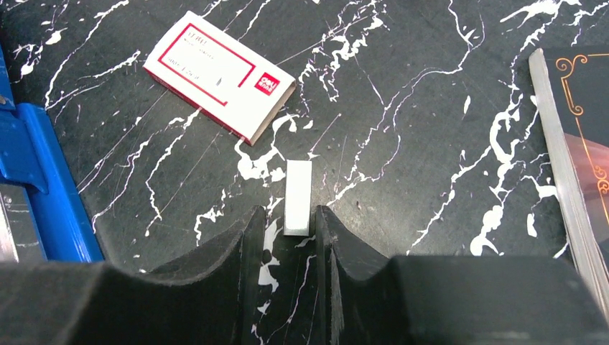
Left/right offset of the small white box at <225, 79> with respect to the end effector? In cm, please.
3.1 to the left

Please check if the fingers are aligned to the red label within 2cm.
no

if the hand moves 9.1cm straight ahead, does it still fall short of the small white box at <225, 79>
no

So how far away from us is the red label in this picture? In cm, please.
15.5

